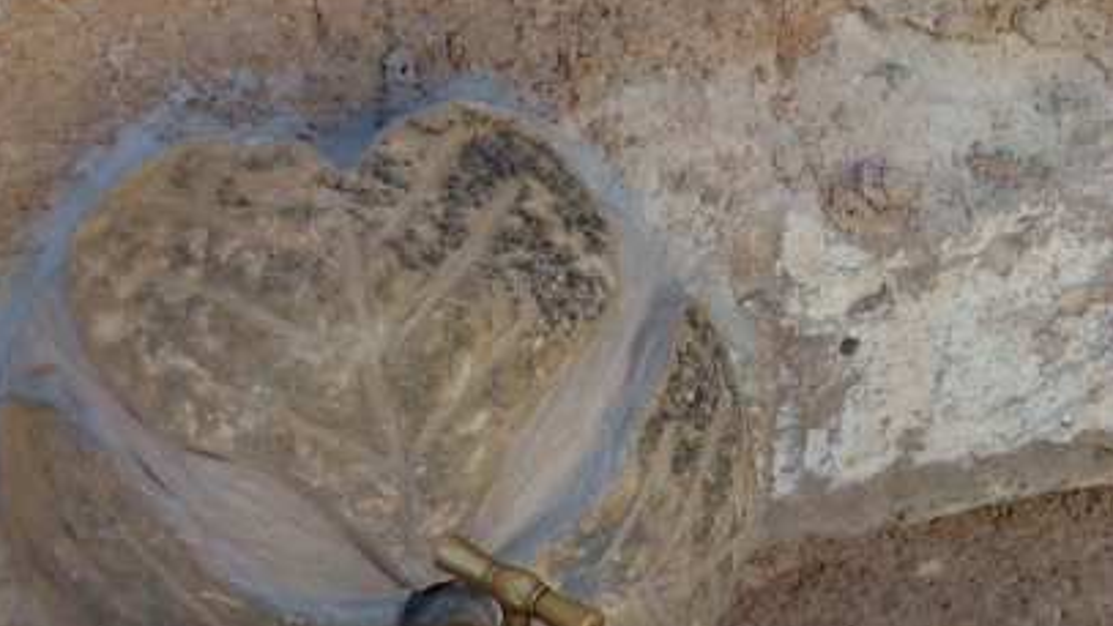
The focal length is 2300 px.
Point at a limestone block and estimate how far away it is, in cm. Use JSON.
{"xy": [359, 433], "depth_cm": 66.8}
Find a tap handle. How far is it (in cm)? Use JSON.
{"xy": [520, 591], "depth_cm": 61.4}
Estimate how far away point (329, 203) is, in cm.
67.7
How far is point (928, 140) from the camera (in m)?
0.78
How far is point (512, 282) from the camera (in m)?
0.69
